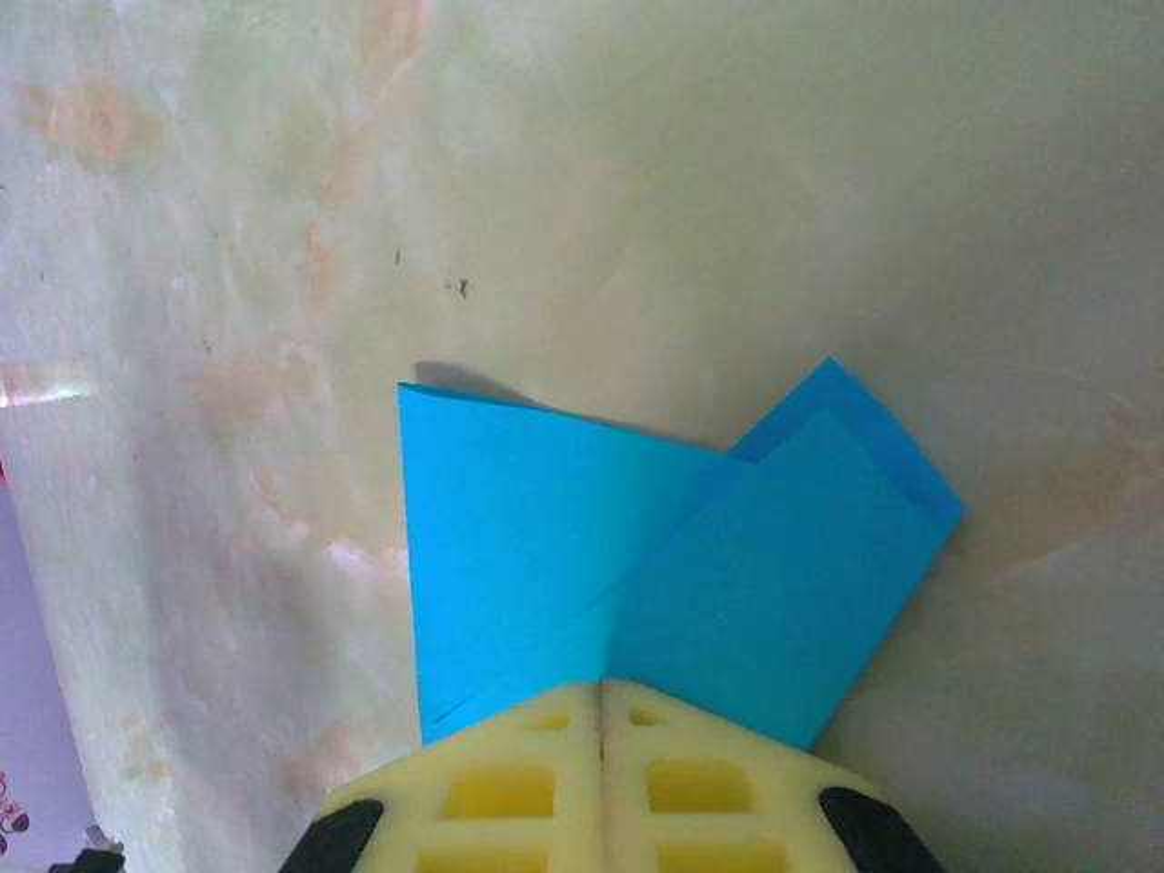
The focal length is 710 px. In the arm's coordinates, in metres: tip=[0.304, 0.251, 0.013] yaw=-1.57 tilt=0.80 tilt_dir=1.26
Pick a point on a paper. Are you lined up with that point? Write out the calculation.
Paper: at (737, 581)
Where the gripper would land if lowered straight down: (616, 705)
Gap right in the image ≈ 0.019 m
Gap up in the image ≈ 0.023 m
Image right, in the arm's axes = (cos(yaw), sin(yaw)) = (cos(-1.57), sin(-1.57)) = (0.001, -1.000)
Image up, in the arm's axes = (-sin(yaw), cos(yaw)) = (1.000, 0.001)
Move = gap right × image right + gap up × image up = 0.019 × (0.001, -1.000) + 0.023 × (1.000, 0.001) = (0.023, -0.019) m
New position = tip + move = (0.304, 0.251) + (0.023, -0.019) = (0.327, 0.232) m
Length of the move = √(0.023² + (-0.019)²) = 0.030 m
Lined up (within 0.02 m)? 0.030 ≥ 0.02, so no
